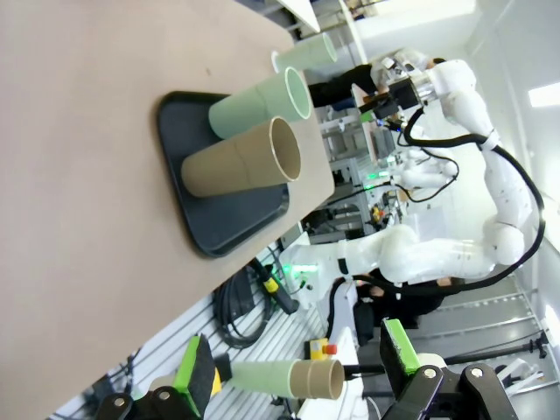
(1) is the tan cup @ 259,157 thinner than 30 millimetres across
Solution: No.
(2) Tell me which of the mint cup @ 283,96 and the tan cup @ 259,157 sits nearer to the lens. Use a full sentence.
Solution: Of the tan cup @ 259,157 and the mint cup @ 283,96, the one nearer the lens is the tan cup.
